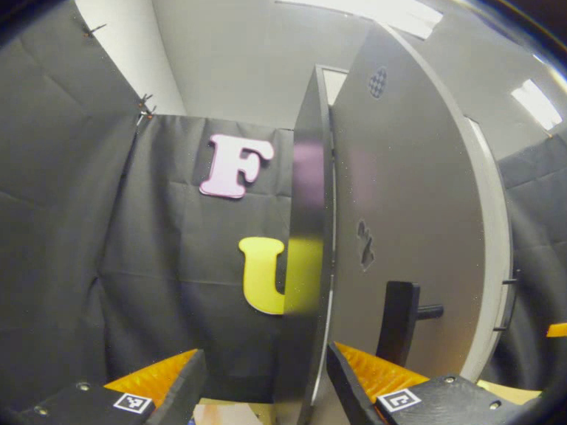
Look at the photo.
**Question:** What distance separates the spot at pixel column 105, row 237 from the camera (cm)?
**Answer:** approx. 63.7 cm

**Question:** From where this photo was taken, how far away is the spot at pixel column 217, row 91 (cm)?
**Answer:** approx. 199.6 cm

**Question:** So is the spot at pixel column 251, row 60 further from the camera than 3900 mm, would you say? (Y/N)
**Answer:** N

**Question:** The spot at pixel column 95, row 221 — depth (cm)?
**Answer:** approx. 59.0 cm

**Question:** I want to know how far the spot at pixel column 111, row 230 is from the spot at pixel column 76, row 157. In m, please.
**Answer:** approx. 0.316 m

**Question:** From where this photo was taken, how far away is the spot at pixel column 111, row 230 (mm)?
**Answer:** approx. 653 mm

